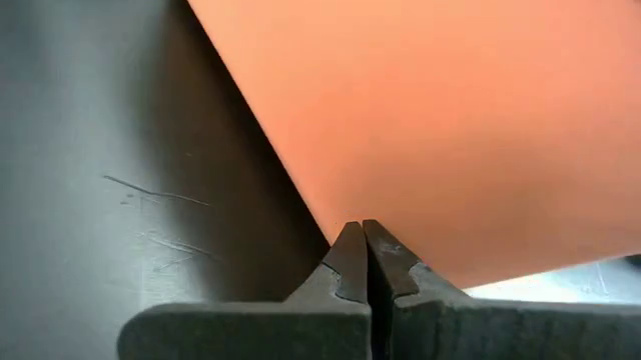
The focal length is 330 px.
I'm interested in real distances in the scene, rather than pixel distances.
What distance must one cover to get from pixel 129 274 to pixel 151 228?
0.053 feet

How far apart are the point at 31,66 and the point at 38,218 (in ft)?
0.206

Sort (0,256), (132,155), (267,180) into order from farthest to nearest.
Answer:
(267,180)
(132,155)
(0,256)

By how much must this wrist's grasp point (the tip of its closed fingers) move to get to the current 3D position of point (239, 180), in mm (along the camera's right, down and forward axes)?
(-45, -19, 26)

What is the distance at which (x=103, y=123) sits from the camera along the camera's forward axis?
0.118 metres

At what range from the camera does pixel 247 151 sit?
14.6 cm

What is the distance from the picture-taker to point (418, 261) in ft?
0.248

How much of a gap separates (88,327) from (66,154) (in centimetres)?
5.6

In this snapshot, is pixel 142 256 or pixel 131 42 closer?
pixel 142 256

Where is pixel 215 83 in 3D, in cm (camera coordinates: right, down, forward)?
(-5.3, -4.8, 16.0)

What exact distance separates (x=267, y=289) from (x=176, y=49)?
4.89 inches

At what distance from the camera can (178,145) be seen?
0.426 ft

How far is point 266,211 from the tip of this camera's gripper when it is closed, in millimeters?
42

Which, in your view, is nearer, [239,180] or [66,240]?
[66,240]

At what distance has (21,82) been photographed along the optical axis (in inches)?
4.39

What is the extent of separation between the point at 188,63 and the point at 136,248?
0.098m

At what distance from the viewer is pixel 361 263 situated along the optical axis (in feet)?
0.248

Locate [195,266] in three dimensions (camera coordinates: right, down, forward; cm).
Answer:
(-4.2, 2.8, 10.7)

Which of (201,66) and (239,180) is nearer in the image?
(239,180)

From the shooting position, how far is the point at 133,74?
13.8 cm

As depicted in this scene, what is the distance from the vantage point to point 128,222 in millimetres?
104

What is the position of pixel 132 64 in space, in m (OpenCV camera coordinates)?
(-0.083, -0.051, 0.141)

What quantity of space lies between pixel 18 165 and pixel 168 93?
0.202 feet

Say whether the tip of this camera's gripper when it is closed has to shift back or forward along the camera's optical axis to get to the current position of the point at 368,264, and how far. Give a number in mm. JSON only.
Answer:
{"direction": "back", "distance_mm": 26}

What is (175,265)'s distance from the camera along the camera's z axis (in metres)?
0.104

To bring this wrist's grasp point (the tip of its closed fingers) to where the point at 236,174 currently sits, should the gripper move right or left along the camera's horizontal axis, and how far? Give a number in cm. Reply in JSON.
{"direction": "left", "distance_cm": 4.6}

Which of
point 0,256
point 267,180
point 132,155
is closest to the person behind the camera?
point 0,256
